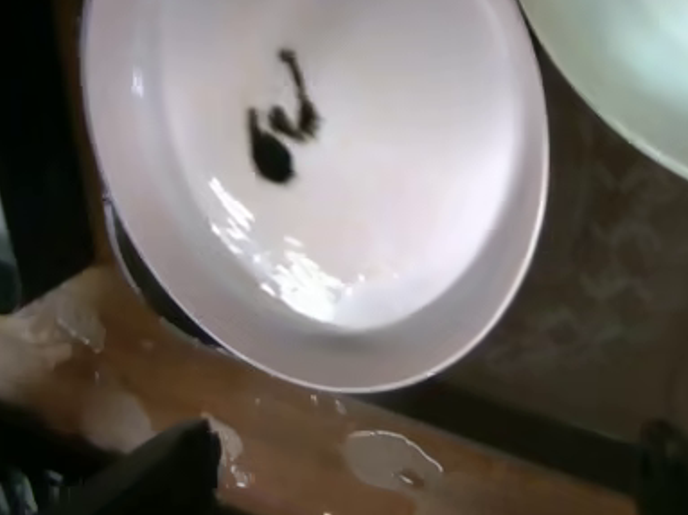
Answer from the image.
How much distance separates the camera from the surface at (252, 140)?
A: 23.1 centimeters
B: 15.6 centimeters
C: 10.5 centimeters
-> A
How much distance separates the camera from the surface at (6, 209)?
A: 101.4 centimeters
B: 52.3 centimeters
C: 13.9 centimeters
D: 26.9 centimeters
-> D
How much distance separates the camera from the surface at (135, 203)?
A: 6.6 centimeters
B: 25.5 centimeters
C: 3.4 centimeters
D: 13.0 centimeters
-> B
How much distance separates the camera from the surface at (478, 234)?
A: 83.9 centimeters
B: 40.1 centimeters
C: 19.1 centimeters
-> C
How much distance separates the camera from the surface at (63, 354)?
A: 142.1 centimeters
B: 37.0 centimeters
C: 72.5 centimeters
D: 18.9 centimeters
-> B
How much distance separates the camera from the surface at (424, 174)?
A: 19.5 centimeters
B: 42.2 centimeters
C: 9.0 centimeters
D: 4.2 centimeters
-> A
